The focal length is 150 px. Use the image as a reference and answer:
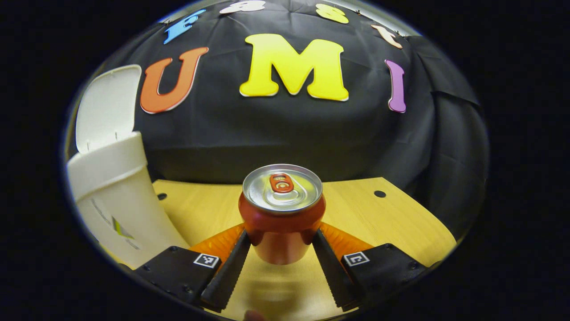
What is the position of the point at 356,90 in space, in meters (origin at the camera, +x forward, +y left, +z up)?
(0.393, -0.252, 0.294)

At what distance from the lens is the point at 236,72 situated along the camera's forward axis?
0.354m

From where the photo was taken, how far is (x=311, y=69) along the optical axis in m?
0.362

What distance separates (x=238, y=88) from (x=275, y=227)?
453 mm

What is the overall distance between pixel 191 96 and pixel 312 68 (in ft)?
1.391

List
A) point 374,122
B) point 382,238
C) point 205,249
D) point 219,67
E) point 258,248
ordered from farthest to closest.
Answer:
point 374,122 > point 219,67 > point 382,238 > point 258,248 > point 205,249

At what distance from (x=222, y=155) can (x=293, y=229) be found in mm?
438

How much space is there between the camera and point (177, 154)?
433 mm

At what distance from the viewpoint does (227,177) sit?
50.8 centimetres

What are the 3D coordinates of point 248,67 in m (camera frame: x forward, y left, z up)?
(0.349, 0.115, 0.354)

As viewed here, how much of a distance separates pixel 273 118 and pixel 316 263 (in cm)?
45.2

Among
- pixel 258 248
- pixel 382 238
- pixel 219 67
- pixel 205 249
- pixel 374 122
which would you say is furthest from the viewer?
pixel 374 122

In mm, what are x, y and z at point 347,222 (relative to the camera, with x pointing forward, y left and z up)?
(326, -168, -177)

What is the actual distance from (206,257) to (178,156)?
0.529m

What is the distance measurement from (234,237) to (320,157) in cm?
43.8

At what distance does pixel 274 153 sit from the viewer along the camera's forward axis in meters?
0.471

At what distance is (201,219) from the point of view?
34.7cm

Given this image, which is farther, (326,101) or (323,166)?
(323,166)

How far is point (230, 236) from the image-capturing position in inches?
4.11

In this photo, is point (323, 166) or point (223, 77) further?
point (323, 166)

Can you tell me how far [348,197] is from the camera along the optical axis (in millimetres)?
450

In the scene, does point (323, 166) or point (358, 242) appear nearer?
point (358, 242)

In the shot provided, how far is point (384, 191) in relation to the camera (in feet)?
1.582
